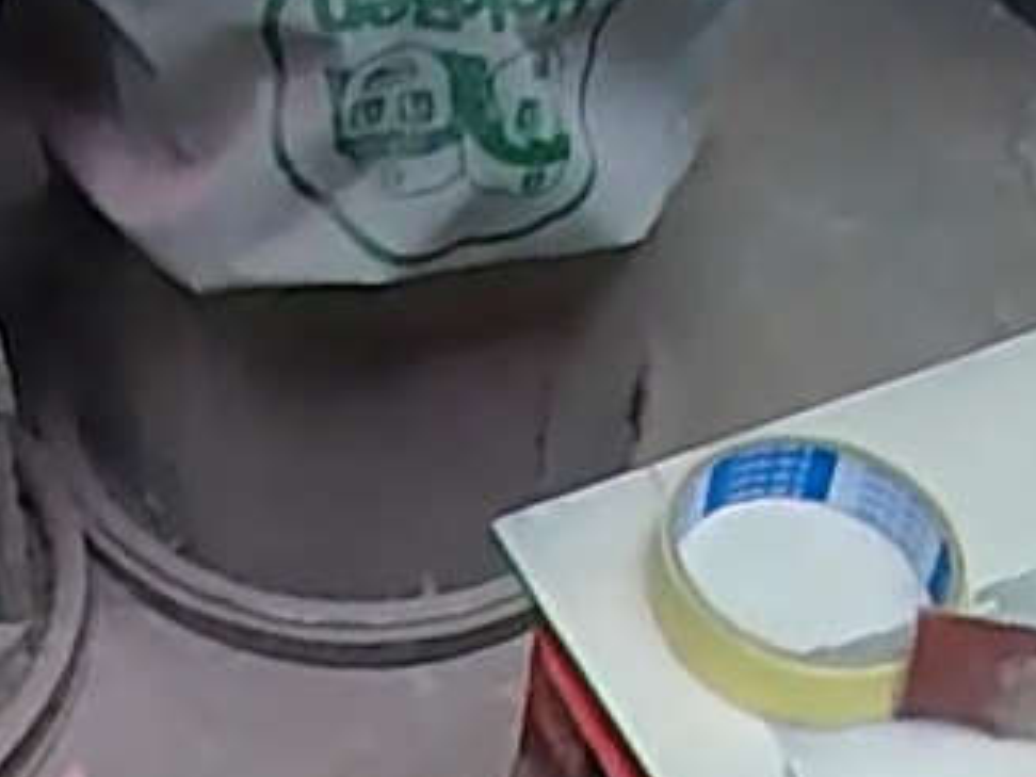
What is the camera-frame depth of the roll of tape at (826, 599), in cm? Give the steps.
Edge pixels: (649, 581), (963, 581)
True size across the view ~ 8.7 cm
Apparent size = 963 - 649 = 314 px
Focal length ~ 2000 px
Depth = focal length * true size / apparent size = 2000 * 8.7 / 314 = 55.4 cm
